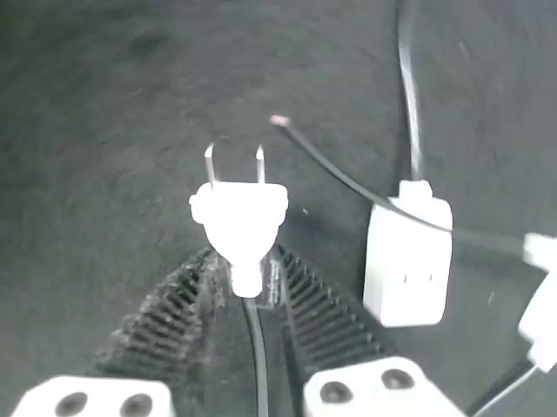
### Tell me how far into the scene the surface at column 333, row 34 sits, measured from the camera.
0.155 m

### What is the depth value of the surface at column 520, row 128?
0.179 m

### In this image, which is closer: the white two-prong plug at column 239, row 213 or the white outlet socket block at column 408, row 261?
the white two-prong plug

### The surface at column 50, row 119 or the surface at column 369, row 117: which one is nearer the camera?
the surface at column 50, row 119

